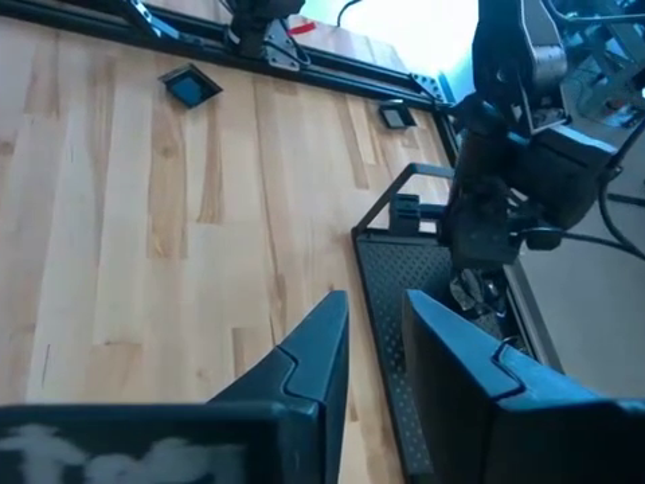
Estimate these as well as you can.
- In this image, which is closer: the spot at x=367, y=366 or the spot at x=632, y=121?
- the spot at x=367, y=366
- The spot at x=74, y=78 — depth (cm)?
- approximately 55.6 centimetres
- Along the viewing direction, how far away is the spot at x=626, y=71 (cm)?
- approximately 294.6 centimetres
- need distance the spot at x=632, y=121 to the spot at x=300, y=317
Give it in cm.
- approximately 388.3 centimetres
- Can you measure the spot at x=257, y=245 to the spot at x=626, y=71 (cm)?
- approximately 348.9 centimetres
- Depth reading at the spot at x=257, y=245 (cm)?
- approximately 53.8 centimetres
